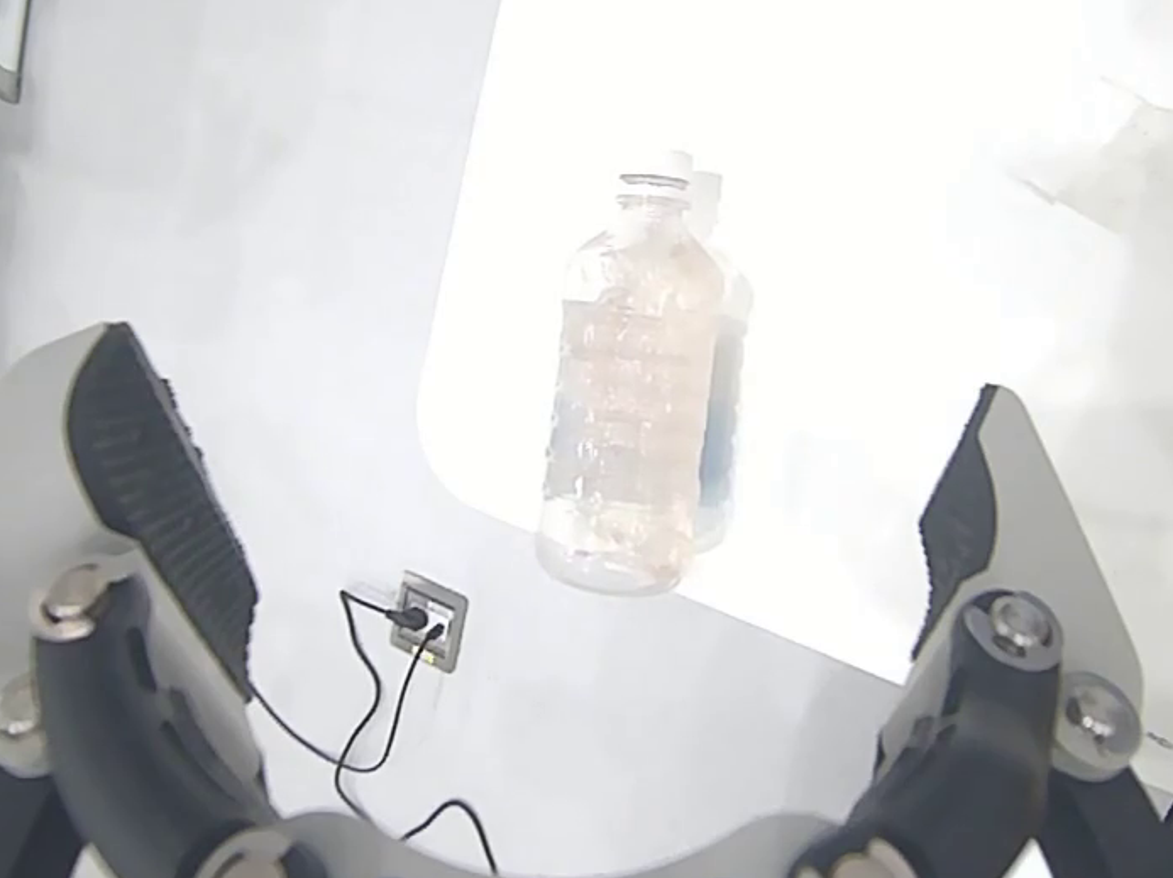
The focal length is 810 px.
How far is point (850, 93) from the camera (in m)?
0.331
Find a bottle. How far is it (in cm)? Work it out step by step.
Location: (642, 286)
Opposite edges: (608, 590), (659, 164)
Span in the image = sqrt((659 - 608)^2 + (590 - 164)^2) = 429 px
Real span ≈ 17.8 cm
Depth = focal length * real span / span in the image = 810 * 17.8 / 429 = 33.6 cm
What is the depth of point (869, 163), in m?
0.329
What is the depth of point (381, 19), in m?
1.173
